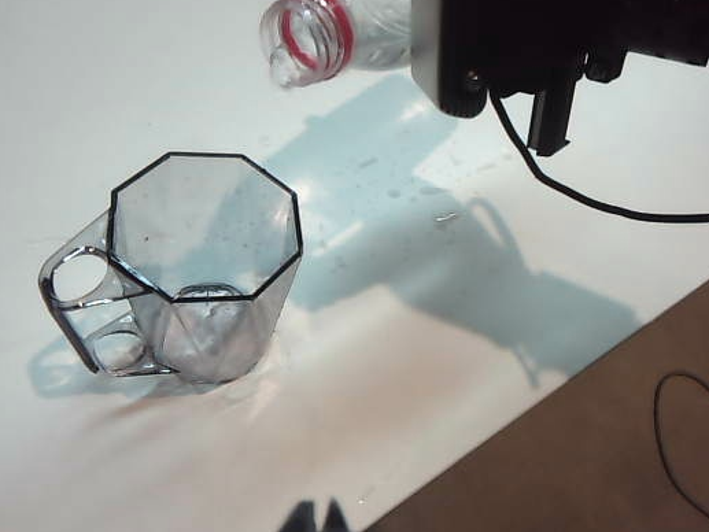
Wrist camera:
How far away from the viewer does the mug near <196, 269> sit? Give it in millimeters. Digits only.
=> 364
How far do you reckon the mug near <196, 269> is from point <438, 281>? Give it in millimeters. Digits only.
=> 148
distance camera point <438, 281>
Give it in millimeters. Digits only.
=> 395
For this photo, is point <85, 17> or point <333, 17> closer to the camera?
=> point <333, 17>
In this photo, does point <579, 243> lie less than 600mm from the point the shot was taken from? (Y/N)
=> Y
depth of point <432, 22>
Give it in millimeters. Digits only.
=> 231
